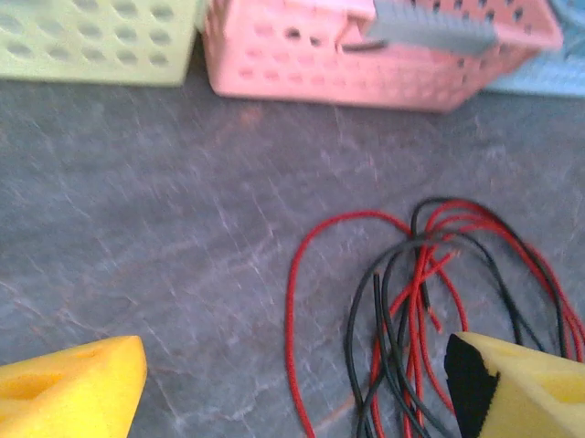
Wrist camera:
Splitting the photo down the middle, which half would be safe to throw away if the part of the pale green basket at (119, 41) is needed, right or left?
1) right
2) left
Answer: 1
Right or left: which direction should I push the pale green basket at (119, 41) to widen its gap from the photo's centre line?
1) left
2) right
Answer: 1
